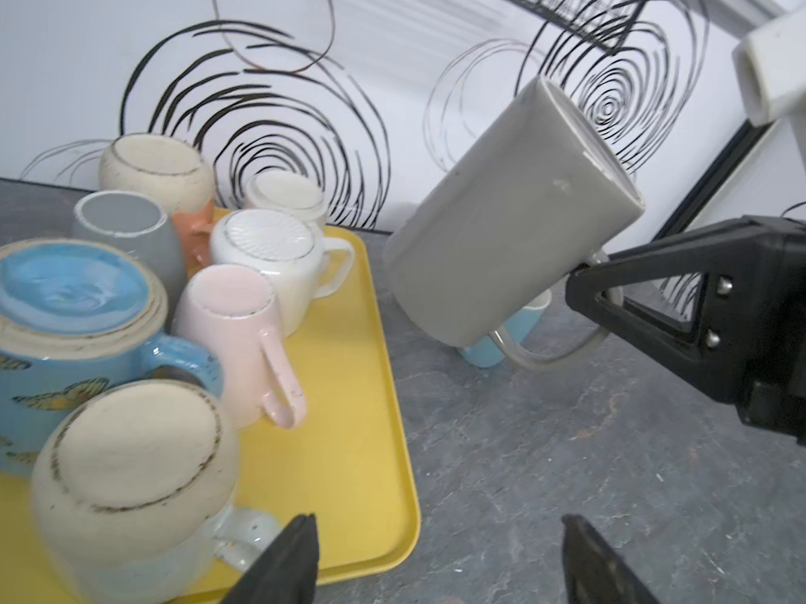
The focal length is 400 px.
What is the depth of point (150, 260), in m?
0.285
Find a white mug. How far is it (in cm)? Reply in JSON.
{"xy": [137, 465], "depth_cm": 19.2}
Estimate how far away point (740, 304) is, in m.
0.157
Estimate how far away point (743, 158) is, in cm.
73.8
